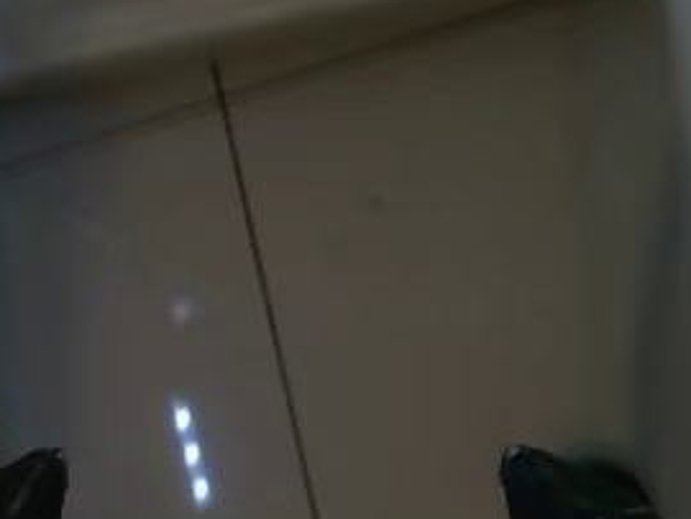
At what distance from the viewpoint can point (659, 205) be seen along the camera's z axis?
669 mm

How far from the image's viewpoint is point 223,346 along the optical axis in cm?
69.4

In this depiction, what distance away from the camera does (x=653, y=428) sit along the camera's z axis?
651 millimetres

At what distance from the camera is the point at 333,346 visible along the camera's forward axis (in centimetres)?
68.3

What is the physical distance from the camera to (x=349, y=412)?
0.675 m

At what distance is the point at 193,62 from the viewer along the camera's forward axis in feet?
2.403

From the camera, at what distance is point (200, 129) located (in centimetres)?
72.3
